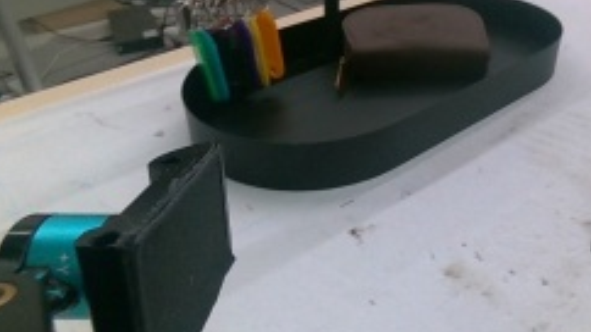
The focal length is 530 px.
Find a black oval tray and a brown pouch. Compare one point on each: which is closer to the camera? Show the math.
Black oval tray: at (360, 137), depth ≈ 27.3 cm
Brown pouch: at (413, 40), depth ≈ 37.8 cm
Compare the depths: 27.3 < 37.8
Answer: black oval tray
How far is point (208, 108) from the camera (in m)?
0.346
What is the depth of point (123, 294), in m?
0.067
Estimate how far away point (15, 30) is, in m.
1.504
